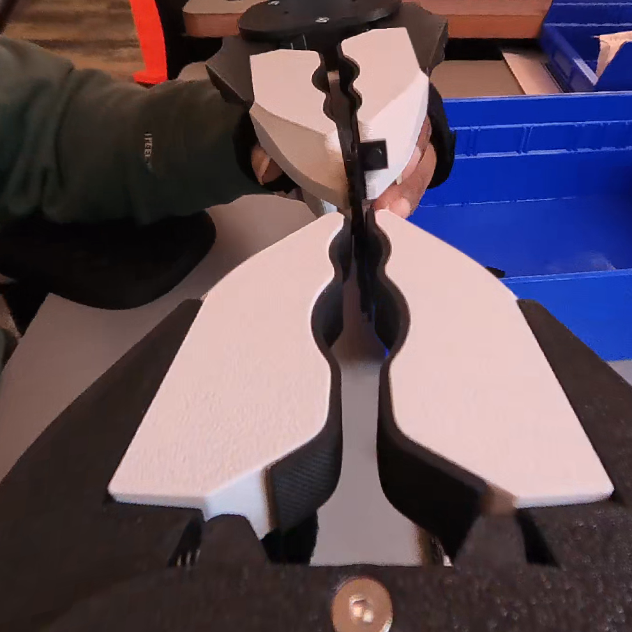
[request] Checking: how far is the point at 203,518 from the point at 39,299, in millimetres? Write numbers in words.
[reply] four hundred sixty-seven millimetres
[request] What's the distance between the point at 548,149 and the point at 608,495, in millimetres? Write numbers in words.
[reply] four hundred thirty-nine millimetres
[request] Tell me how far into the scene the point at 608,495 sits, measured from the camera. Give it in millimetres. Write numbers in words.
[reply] sixty-four millimetres
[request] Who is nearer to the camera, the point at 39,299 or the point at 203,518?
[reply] the point at 203,518
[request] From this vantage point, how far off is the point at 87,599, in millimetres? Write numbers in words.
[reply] sixty-one millimetres
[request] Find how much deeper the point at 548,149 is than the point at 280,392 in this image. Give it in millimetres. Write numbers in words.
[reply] three hundred forty-eight millimetres
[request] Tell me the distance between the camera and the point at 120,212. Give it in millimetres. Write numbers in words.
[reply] four hundred eighteen millimetres
